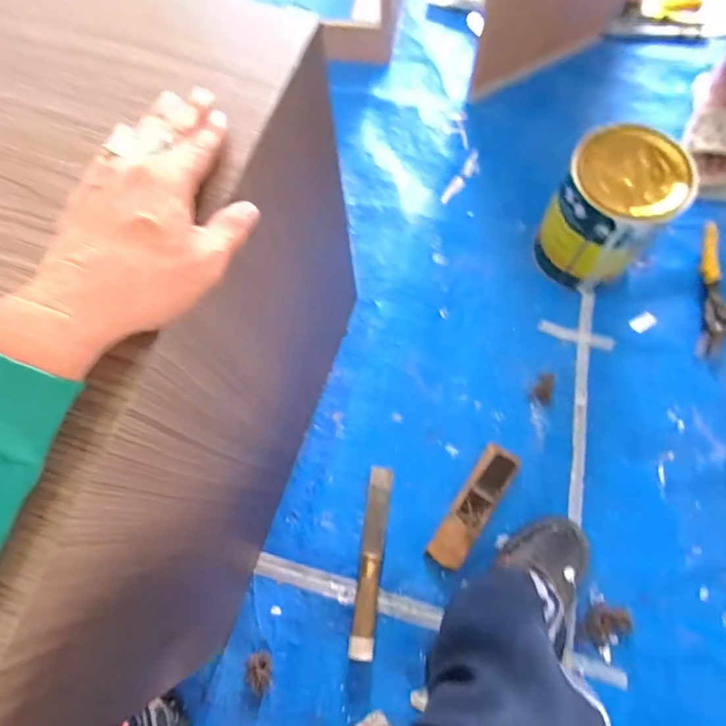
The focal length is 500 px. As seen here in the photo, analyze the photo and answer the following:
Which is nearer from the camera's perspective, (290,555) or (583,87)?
(290,555)

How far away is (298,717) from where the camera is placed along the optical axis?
2.161 feet

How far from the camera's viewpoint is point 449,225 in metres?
0.89

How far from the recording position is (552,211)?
0.80 metres

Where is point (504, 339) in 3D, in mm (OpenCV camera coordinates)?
(236, -39, 824)

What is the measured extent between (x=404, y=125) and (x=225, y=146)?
71.1cm

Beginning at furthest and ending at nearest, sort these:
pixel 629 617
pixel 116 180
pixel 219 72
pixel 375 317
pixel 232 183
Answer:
pixel 375 317
pixel 629 617
pixel 219 72
pixel 232 183
pixel 116 180

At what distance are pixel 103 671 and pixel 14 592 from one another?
0.15 meters

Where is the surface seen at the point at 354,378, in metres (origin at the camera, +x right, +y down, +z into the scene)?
(-0.014, 0.025, 0.803)

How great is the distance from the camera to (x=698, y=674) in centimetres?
67.1

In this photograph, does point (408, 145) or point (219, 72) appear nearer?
point (219, 72)

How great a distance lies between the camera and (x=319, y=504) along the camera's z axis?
74.5 cm

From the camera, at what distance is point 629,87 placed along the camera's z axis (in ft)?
3.21

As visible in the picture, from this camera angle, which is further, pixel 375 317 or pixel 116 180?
pixel 375 317

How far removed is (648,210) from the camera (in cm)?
65.4

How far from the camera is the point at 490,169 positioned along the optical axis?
36.45 inches

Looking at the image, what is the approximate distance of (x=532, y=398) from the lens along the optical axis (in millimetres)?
787

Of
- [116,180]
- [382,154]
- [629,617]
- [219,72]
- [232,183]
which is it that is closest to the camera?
[116,180]

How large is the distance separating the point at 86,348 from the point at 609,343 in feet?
2.56

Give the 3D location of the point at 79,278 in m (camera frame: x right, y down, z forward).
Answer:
(-0.144, -0.043, 0.252)

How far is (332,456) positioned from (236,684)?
33.4 centimetres

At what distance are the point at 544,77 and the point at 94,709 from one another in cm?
121.4

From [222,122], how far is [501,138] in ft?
2.48
